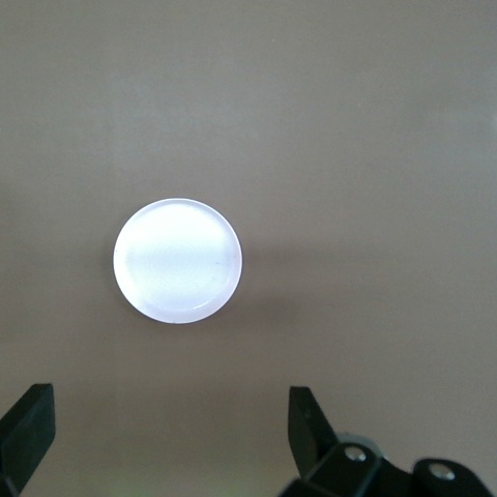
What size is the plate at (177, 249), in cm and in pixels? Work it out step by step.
Physical size ≈ 18.4 cm
Opposite edges: (133, 215), (222, 305)
Size in the image = √((222 - 133)² + (305 - 215)²) = 127 px
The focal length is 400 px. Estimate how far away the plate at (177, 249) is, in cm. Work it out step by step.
Depth = focal length · physical size / size in the image = 400 · 18.4 / 127 = 58.0 cm
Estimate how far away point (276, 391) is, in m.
0.636
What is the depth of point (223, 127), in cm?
56.5
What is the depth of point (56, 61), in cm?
54.4
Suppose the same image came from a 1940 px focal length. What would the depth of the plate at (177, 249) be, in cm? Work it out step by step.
Depth = focal length · physical size / size in the image = 1940 · 18.4 / 127 = 281.1 cm
